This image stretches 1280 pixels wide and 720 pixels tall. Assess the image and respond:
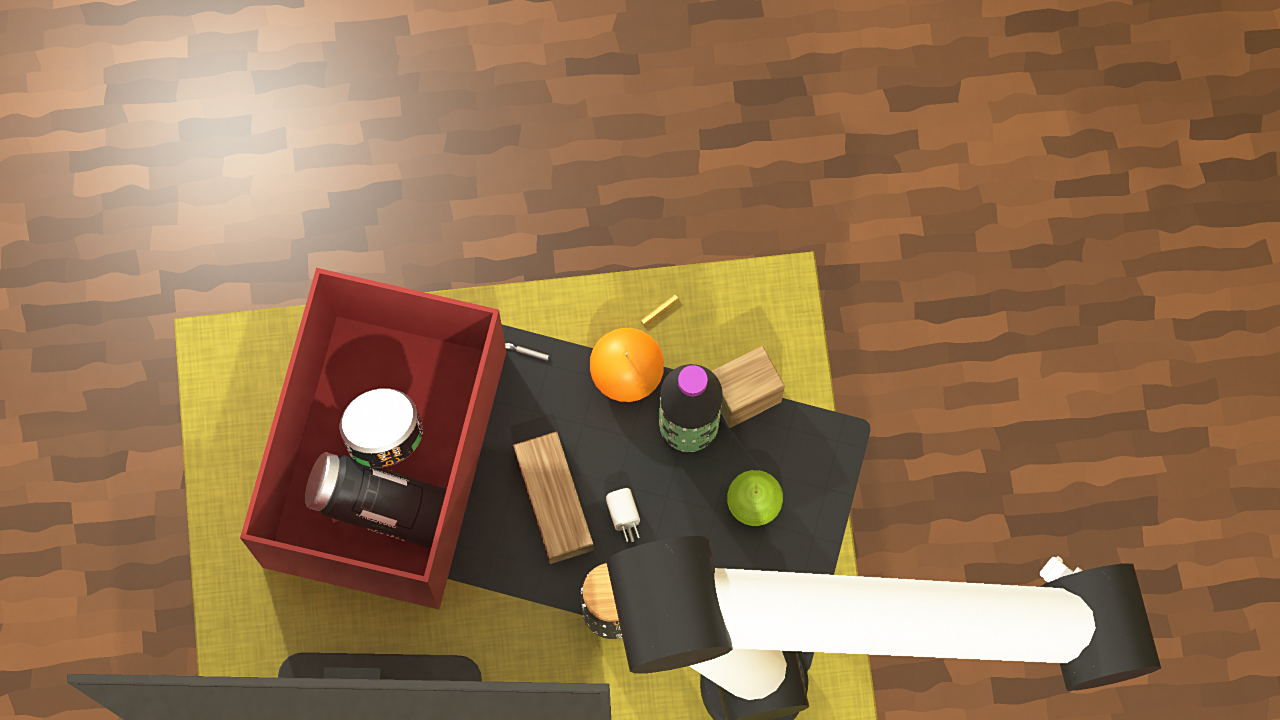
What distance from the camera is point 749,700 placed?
8.670 feet

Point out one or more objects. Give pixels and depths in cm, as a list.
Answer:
- charger (623, 511): 280.4 cm
- bottle (690, 409): 270.1 cm

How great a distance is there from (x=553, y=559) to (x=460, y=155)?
1.074m

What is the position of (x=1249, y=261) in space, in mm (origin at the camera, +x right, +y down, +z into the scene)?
(874, -141, 3696)

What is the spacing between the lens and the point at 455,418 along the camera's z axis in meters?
2.865

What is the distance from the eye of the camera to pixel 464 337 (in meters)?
2.851

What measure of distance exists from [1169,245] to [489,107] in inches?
39.44

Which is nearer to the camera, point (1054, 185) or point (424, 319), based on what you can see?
point (424, 319)

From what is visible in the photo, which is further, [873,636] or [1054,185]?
[1054,185]

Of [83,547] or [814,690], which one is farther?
[83,547]

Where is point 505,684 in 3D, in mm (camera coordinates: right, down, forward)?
(-125, 302, 2397)

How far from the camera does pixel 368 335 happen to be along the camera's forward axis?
2.890 metres

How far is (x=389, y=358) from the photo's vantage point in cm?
288.3

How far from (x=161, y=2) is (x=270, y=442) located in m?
1.305

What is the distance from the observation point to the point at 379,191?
3.718 m

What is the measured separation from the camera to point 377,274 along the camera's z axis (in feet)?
12.093

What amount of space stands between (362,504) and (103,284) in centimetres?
108.4

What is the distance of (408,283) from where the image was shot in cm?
368.3
